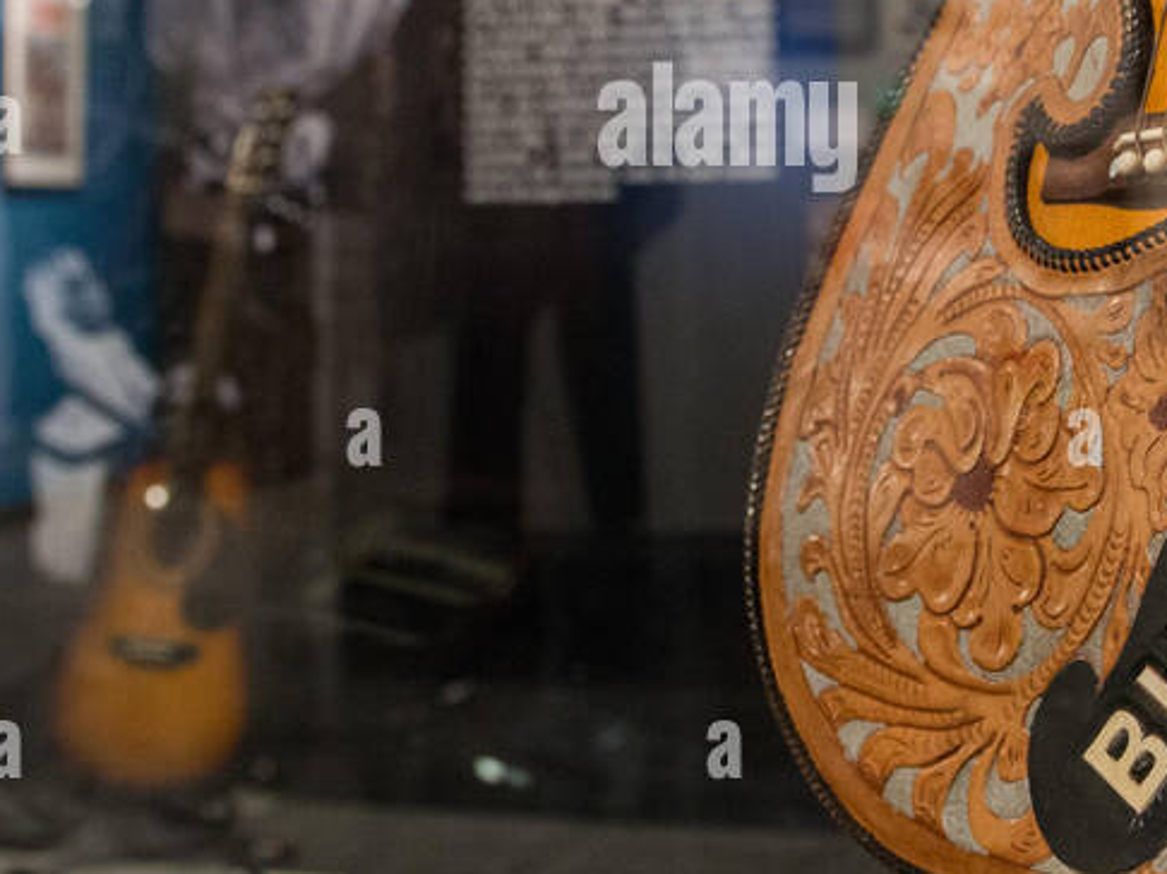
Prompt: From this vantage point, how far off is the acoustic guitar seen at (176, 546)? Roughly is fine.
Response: 2.6 m

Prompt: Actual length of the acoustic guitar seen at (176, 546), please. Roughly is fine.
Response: 1.0 m

